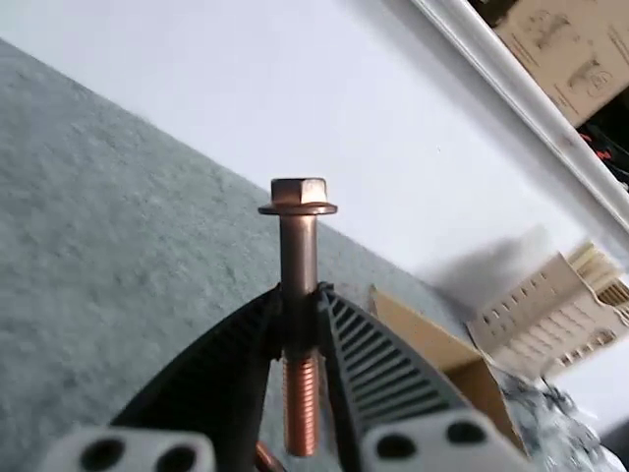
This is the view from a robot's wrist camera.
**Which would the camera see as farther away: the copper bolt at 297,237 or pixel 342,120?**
pixel 342,120

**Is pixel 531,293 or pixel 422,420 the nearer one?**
pixel 422,420

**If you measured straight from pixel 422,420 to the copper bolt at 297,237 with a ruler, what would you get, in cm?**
5.3 centimetres

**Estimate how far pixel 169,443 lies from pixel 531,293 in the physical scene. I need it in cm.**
59.1 centimetres

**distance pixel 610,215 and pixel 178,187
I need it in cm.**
58.2 centimetres

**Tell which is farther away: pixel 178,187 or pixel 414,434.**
pixel 178,187

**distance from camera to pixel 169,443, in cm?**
7.5 centimetres

